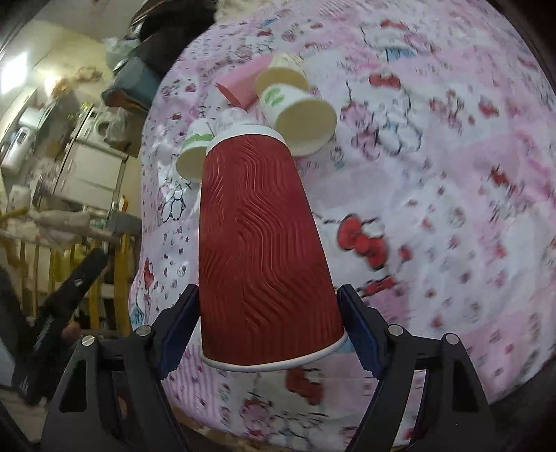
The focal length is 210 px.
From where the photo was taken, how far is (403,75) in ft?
0.584

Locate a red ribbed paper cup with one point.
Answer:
[261, 250]

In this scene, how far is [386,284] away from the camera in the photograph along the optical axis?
0.154 meters

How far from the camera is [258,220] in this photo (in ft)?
0.312

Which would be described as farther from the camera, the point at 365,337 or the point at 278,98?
the point at 278,98

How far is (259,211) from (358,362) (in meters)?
0.152

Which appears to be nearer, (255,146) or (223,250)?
(223,250)

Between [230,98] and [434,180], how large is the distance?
31.0 cm

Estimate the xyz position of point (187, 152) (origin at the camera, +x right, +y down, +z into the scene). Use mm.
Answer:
(-105, -100, 248)

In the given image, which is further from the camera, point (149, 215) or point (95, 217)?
point (95, 217)

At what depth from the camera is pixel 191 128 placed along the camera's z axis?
0.903ft

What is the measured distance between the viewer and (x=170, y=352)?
0.217 ft

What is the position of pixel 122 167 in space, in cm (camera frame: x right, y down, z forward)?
(-184.7, -80.6, 214.7)

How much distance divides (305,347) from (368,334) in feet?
0.082

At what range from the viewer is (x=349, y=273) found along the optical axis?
173mm

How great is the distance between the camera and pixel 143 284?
12.84 inches

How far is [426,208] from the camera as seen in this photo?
153mm

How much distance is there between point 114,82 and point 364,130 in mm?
602
